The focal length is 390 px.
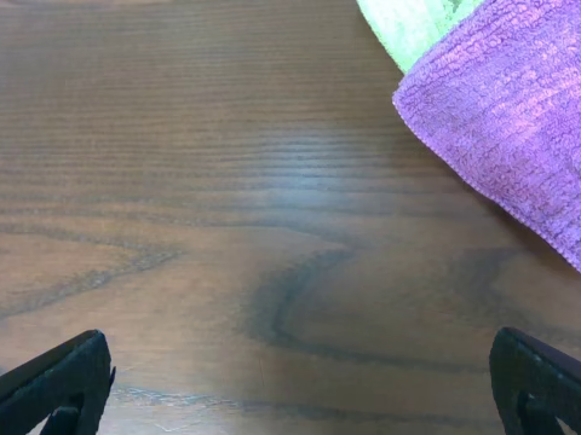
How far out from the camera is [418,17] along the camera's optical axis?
0.208 m

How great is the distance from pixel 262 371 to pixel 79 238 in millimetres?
111

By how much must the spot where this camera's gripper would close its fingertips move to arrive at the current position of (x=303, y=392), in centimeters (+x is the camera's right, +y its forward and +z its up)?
(0.5, 6.7, -3.8)

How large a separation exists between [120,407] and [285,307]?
79 mm

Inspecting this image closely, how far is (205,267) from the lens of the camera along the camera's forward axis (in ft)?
0.610

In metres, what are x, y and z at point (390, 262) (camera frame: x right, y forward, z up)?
(0.047, 0.183, -0.021)

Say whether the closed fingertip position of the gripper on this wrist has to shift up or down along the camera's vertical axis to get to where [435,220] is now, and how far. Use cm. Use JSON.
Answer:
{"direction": "up", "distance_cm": 3.3}

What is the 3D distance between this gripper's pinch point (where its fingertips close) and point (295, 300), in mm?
83

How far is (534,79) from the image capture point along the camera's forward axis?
6.56 inches

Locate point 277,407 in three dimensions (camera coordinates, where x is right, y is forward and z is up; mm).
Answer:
(-5, 160, -78)

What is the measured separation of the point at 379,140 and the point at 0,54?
24.4cm

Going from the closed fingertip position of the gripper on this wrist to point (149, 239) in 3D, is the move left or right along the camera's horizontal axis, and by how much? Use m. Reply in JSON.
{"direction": "left", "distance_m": 0.070}

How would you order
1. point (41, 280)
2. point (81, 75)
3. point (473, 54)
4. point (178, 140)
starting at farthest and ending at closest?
point (81, 75)
point (178, 140)
point (41, 280)
point (473, 54)

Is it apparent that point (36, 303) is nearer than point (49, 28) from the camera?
Yes

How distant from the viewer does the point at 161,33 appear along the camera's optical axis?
251mm

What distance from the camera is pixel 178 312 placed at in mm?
178

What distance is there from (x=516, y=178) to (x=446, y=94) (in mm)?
56

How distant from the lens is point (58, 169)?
0.694 feet

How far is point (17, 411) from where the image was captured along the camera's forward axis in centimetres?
6.9

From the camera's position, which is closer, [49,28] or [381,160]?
[381,160]

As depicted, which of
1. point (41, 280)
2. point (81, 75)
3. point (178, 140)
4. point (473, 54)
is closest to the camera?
point (473, 54)

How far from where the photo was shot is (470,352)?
16.6 cm

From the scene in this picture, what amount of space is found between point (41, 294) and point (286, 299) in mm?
114

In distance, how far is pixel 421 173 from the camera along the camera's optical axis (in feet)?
0.663

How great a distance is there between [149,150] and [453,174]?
0.162m

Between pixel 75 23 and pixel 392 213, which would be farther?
pixel 75 23

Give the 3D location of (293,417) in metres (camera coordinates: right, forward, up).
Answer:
(0.001, 0.158, -0.081)
